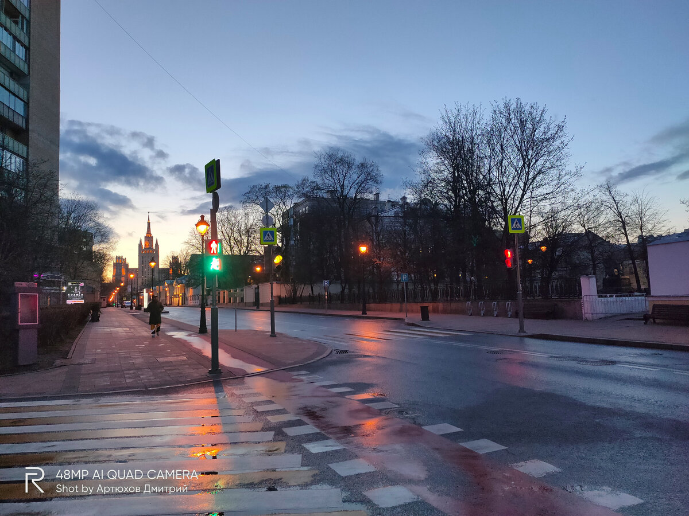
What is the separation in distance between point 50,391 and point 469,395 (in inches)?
315

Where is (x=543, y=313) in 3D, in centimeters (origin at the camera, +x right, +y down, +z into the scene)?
(1052, 296, 2473)

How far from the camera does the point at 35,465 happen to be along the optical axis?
4.81 m

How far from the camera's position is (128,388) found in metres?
9.55

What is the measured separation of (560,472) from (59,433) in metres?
5.99

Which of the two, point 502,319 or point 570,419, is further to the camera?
point 502,319

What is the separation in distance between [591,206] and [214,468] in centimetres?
3553

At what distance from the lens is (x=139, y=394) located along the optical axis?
29.8 ft

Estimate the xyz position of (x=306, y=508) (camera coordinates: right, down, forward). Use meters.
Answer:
(-0.30, 2.01, 3.74)

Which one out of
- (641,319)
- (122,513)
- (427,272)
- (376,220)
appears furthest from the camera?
(376,220)

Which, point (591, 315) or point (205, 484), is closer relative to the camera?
point (205, 484)

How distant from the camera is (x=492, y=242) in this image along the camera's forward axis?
3316 centimetres

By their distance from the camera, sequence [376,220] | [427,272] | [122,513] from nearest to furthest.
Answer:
[122,513], [427,272], [376,220]

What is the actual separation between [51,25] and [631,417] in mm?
71140

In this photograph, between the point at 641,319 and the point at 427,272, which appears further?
the point at 427,272

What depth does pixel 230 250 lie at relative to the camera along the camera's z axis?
246 feet

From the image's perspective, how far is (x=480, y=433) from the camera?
19.2ft

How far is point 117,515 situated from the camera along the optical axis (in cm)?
366

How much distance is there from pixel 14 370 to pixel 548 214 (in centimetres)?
3035

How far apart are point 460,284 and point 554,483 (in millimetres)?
29709

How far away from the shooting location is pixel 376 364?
12.2m

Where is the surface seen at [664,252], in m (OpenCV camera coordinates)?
(14.42, -0.25, 21.08)

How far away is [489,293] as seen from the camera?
30281 mm
